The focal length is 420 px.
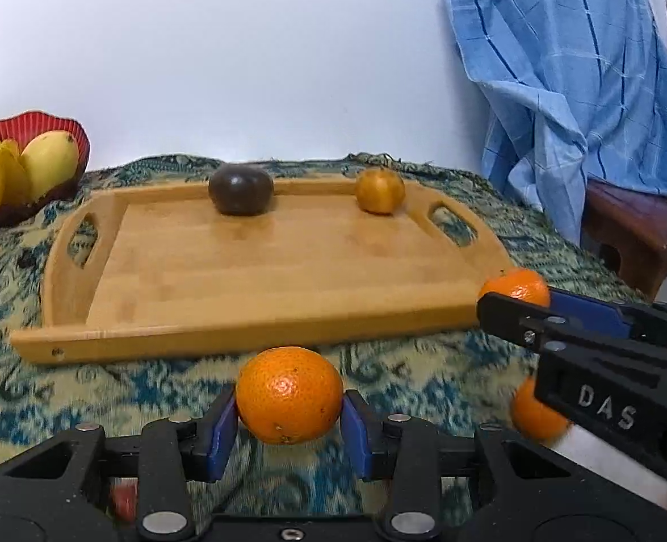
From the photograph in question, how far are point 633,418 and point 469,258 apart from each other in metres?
0.285

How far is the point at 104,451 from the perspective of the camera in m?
0.083

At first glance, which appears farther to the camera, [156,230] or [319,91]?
[319,91]

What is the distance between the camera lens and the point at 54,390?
0.206 m

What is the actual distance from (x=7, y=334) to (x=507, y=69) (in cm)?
85.5

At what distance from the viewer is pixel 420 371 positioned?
26.3 cm

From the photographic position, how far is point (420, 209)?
44.6 centimetres

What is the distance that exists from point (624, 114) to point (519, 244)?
25.39 inches

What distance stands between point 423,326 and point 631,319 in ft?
0.481

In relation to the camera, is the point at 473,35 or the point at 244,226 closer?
the point at 244,226

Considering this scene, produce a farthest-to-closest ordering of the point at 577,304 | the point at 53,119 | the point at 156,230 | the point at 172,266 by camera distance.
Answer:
the point at 53,119 → the point at 156,230 → the point at 172,266 → the point at 577,304

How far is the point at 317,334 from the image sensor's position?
0.261 metres

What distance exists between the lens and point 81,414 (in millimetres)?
196

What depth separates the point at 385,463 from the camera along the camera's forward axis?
0.097 meters

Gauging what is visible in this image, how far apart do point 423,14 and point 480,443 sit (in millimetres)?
825

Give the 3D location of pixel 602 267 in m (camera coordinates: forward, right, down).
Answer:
(0.461, 0.343, -0.010)

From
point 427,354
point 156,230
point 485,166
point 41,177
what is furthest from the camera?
point 485,166

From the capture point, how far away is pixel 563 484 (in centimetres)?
6.4

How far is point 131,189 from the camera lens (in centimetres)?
41.8

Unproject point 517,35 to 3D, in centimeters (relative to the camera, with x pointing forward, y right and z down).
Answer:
(68.4, 37.1, -46.3)

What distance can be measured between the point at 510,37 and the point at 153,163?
69.8 cm

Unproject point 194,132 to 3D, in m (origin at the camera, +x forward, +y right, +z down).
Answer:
(0.696, -0.240, -0.248)

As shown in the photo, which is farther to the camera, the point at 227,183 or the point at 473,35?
the point at 473,35
